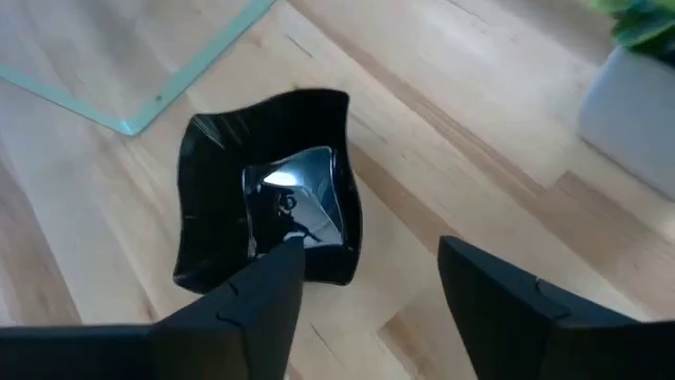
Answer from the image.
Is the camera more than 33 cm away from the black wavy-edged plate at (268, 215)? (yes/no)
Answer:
No
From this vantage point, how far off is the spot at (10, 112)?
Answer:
From where the picture was taken, the spot at (10, 112) is about 26.6 cm away.
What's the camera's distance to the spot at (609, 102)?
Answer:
From the viewpoint of this photo, the spot at (609, 102) is 11.7 cm away.
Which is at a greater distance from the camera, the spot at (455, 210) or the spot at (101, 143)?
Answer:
Of the spot at (455, 210) and the spot at (101, 143), the more distant from the viewpoint is the spot at (101, 143).
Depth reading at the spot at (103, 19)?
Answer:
In camera coordinates, the spot at (103, 19) has a depth of 26.3 cm.
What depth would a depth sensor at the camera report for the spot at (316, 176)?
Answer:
From the viewpoint of this photo, the spot at (316, 176) is 15.7 cm away.
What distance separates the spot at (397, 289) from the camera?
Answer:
The distance between the lens and the spot at (397, 289) is 15.8 cm.
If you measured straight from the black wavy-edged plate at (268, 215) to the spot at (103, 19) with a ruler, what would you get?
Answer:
Taking depth into account, the black wavy-edged plate at (268, 215) and the spot at (103, 19) are 23.4 cm apart.
